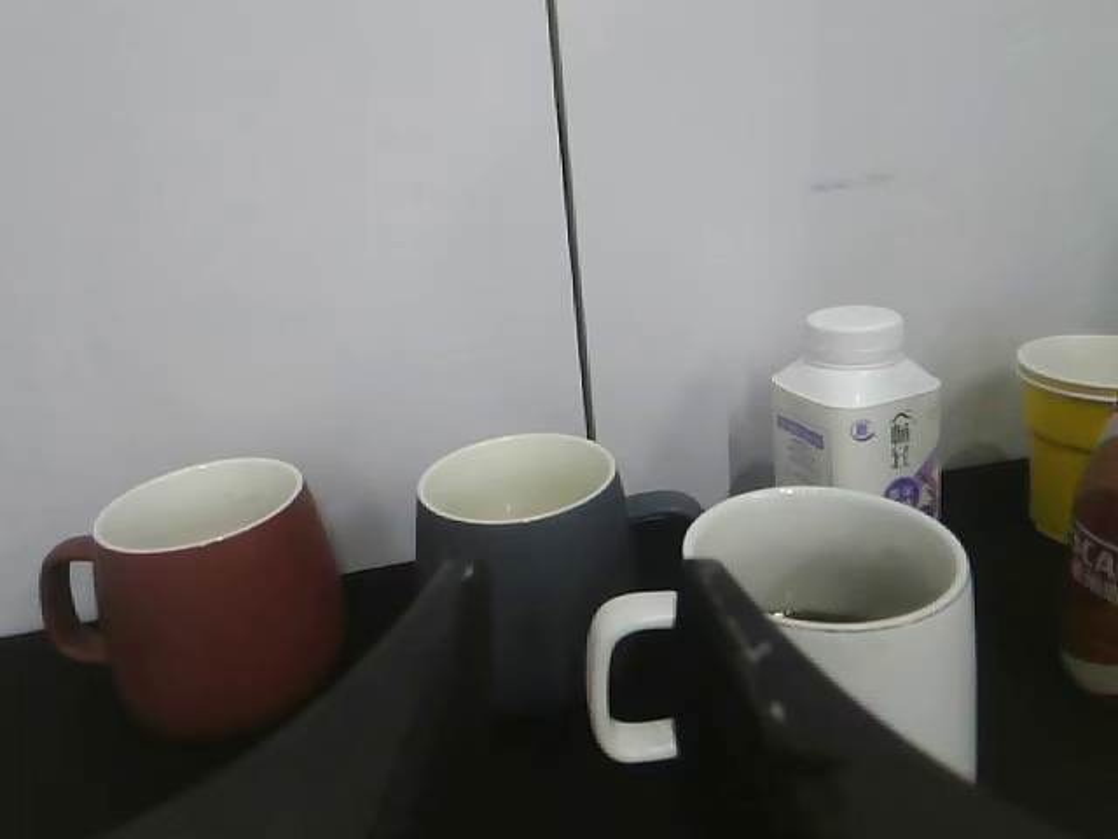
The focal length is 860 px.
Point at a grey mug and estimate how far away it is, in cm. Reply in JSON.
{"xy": [526, 560], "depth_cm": 30.2}
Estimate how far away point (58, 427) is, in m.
0.398
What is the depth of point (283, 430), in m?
0.417
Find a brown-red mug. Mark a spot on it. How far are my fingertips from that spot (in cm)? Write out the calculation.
Where the fingertips would meet: at (578, 644), depth ≈ 12.0 cm
Brown-red mug: at (201, 586), depth ≈ 31.1 cm
Ahead = object depth - fingertip depth = 31.1 - 12.0 = 19.1 cm
Right of the fingertips ≈ -13.1 cm
Down from the fingertips ≈ 3.5 cm
Straight-line distance = √(ahead² + right² + down²) = √(19.1² + (-13.1)² + 3.5²) = 23.4 cm
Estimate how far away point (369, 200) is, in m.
0.394
